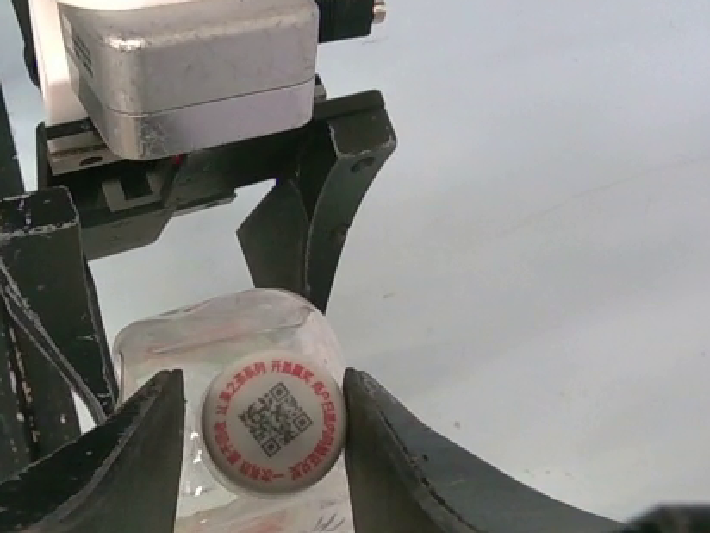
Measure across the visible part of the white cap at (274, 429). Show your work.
Real size ≈ 2.9 cm
Edge pixels: (274, 351), (274, 495)
Apparent size = 495 − 351 = 144 px
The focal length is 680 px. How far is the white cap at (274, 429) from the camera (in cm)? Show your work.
Depth = focal length × real size / apparent size = 680 × 2.9 / 144 = 13.7 cm
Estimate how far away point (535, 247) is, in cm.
53.7
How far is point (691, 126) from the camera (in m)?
0.610
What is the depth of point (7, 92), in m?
0.528
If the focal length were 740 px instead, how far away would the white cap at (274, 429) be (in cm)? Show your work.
Depth = focal length × real size / apparent size = 740 × 2.9 / 144 = 14.9 cm
